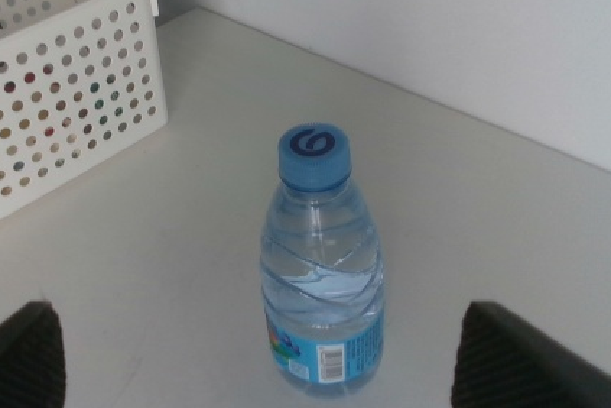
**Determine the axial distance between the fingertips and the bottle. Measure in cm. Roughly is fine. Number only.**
15

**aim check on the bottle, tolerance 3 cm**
no

